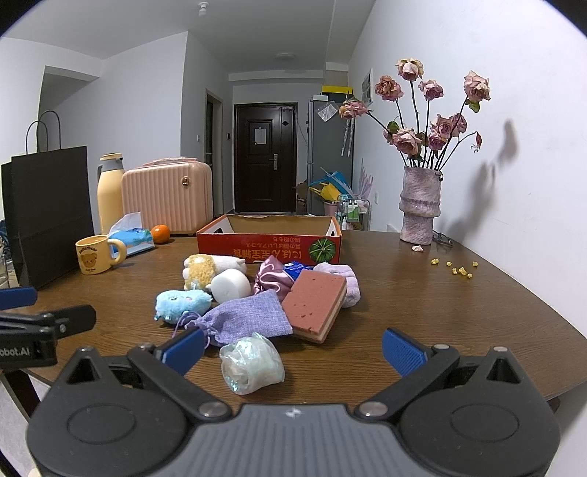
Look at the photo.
What depth does the camera see the lilac fuzzy cloth located at (353, 293) at? Measure in m. Format: JSON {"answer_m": 0.420}
Report the depth value at the pink sponge located at (316, 306). Measure in m. Format: JSON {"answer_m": 0.356}
So how far away from us is the satin scrunchie located at (272, 279) in this picture? Measure in m. Format: JSON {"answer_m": 0.437}
The open red cardboard box located at (270, 246) or the purple drawstring pouch located at (250, 317), which one's closer? Format: JSON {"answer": "purple drawstring pouch"}
Which lies at the greater depth: the blue plush located at (183, 301) or point (226, 217)? Format: JSON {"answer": "point (226, 217)"}
camera-to-white foam roll located at (231, 286) minus camera-to-point (241, 307)? Measure in m. Format: JSON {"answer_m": 0.067}
